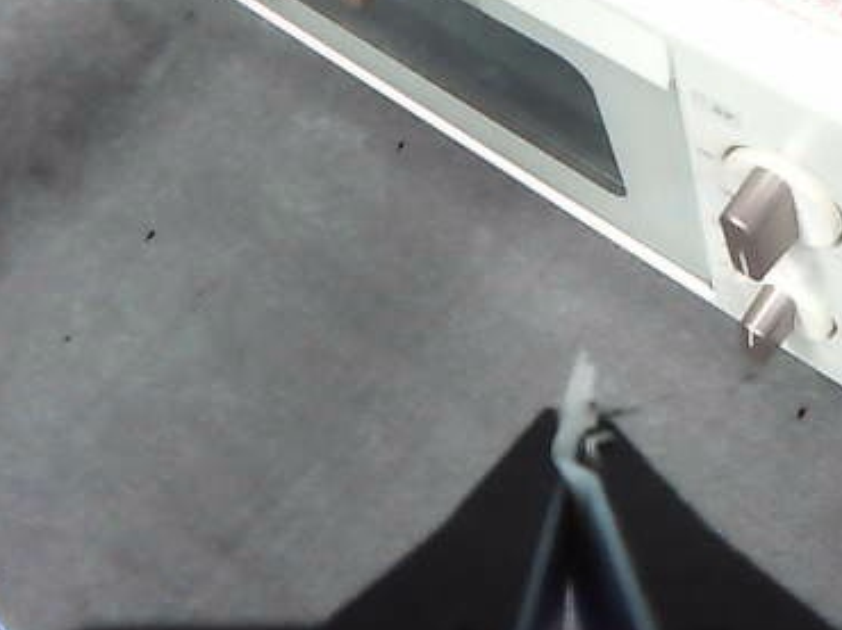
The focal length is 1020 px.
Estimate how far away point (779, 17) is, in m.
0.228
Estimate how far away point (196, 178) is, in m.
0.486
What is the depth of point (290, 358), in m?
0.438
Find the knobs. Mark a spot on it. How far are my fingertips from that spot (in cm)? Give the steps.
Where the fingertips would meet: at (574, 433), depth ≈ 13.4 cm
Knobs: at (763, 221), depth ≈ 25.1 cm
Ahead = object depth - fingertip depth = 25.1 - 13.4 = 11.7 cm
Right of the fingertips ≈ 4.6 cm
Down from the fingertips ≈ -2.9 cm
Total distance = sqrt(ahead^2 + right^2 + down^2) = sqrt(11.7^2 + 4.6^2 + (-2.9)^2) = 12.9 cm
